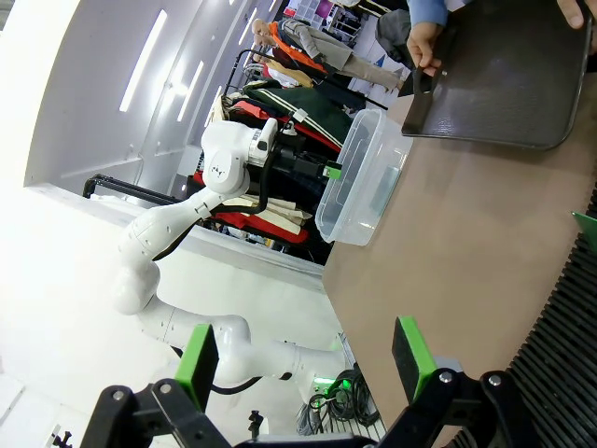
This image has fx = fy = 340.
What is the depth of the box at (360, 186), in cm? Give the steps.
Real span ≈ 29.2 cm
Endpoints: (338, 241), (388, 118)
Apparent span = sqrt((388 - 338)^2 + (241 - 118)^2) = 133 px
Depth = focal length * real span / apparent span = 340 * 29.2 / 133 = 74.6 cm
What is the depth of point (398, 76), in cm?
311.8
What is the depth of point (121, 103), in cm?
282.7
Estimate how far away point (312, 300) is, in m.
2.093
